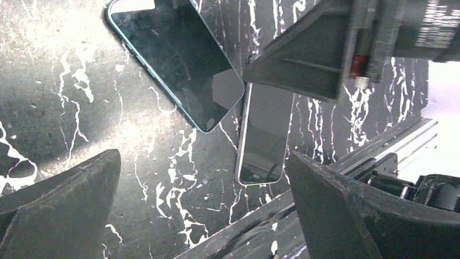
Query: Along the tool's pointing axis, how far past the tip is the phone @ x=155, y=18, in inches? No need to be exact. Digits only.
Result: 6
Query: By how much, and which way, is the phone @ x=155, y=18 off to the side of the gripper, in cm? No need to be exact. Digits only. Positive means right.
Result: -4
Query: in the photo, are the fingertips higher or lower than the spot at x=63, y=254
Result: higher
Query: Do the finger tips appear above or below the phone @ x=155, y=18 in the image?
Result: below
